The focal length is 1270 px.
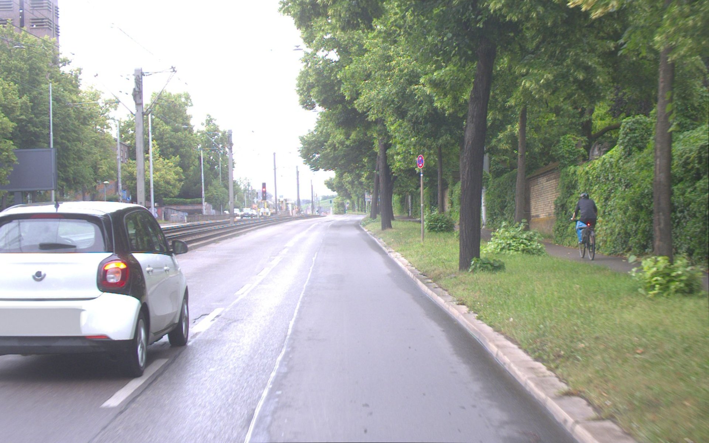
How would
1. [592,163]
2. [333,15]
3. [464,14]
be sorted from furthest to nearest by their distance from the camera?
[592,163] > [333,15] > [464,14]

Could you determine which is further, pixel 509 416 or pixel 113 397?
pixel 113 397

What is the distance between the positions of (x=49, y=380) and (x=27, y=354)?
1.19 meters

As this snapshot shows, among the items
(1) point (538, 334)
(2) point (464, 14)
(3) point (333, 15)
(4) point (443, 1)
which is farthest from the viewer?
(3) point (333, 15)

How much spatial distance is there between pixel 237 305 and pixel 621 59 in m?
7.79

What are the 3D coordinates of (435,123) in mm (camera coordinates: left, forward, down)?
(-2613, 39769, -2934)

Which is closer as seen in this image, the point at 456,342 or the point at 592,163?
the point at 456,342

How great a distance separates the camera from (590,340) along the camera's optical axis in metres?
11.7

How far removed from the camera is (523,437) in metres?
8.32

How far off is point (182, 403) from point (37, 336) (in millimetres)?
1287

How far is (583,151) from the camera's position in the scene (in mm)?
39523

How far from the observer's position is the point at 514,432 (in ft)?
27.9

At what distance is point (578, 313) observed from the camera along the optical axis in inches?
549

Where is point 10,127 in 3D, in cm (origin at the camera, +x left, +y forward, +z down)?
(2116, 7825, -553)

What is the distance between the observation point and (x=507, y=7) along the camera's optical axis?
18.8 meters

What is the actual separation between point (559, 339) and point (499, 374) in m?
0.91

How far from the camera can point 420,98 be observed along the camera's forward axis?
39.7 meters

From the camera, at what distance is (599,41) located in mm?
19612

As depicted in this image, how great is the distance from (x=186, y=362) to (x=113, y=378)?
2036 millimetres

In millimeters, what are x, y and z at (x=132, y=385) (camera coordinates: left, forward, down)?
(1767, 10170, 1346)

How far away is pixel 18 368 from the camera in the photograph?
32.3 ft

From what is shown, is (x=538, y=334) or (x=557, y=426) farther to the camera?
(x=538, y=334)

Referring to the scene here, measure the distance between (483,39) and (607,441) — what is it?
45.7 feet
